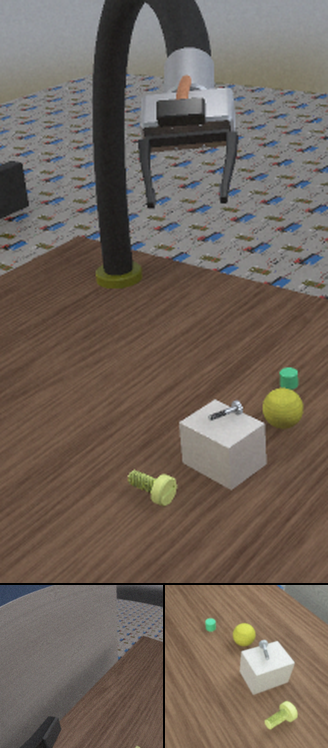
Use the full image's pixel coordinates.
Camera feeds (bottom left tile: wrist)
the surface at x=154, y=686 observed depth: 524 millimeters
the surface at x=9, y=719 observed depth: 581 millimeters
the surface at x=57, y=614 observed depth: 590 millimeters
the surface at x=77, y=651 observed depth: 786 millimeters
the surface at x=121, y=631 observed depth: 2604 millimeters
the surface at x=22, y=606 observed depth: 459 millimeters
